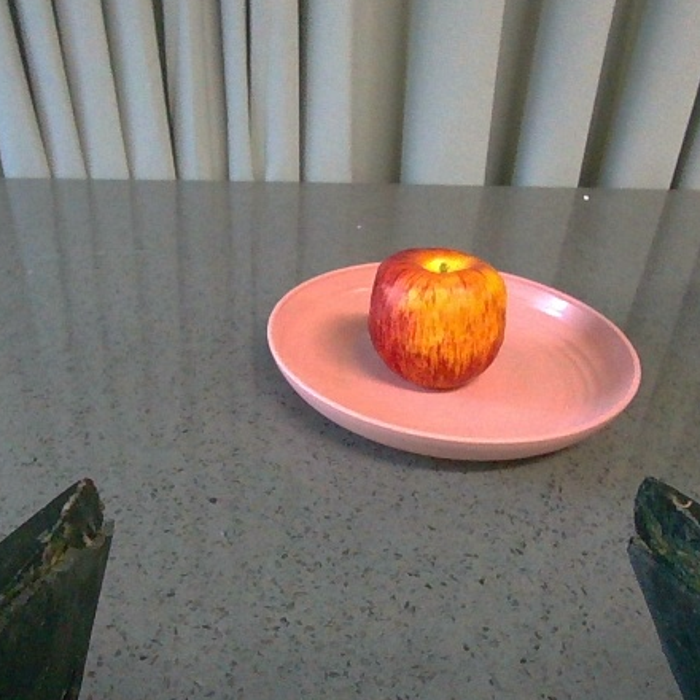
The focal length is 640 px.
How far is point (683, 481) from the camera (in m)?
0.285
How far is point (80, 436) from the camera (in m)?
0.306
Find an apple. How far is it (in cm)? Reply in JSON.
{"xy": [436, 318], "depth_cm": 29.9}
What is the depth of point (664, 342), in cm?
40.3
